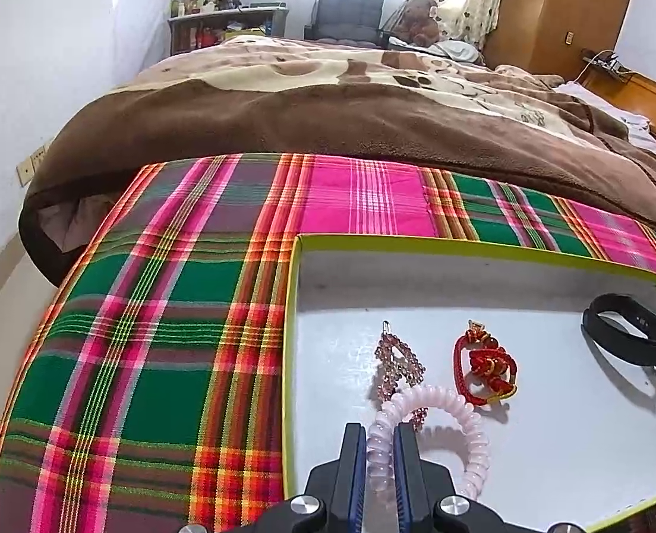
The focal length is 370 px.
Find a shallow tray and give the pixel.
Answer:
(505,253)

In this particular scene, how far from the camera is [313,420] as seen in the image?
0.457 feet

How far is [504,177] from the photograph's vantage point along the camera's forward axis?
60.1 centimetres

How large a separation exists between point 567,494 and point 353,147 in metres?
0.572

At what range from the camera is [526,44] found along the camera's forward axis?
169.9 centimetres

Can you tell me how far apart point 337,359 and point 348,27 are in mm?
2655

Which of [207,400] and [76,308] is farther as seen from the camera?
[76,308]

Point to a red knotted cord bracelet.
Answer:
(485,366)

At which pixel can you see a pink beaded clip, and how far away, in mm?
(399, 363), 154 mm

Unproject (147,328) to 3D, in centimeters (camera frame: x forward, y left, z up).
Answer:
(17.2, 9.5, -2.7)

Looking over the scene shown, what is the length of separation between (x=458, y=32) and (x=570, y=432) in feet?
9.494

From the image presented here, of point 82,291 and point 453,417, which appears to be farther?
point 82,291

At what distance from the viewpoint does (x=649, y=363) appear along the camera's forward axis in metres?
0.143

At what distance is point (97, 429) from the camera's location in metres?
0.127

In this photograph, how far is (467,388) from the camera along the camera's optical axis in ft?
0.498

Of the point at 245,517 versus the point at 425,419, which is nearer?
the point at 245,517

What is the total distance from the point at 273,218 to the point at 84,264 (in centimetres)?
13.7

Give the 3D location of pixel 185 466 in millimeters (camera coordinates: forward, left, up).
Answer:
(120, 59, -74)

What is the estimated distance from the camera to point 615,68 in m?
1.339

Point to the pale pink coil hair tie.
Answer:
[446,429]

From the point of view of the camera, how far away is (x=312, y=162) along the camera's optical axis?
0.320 m
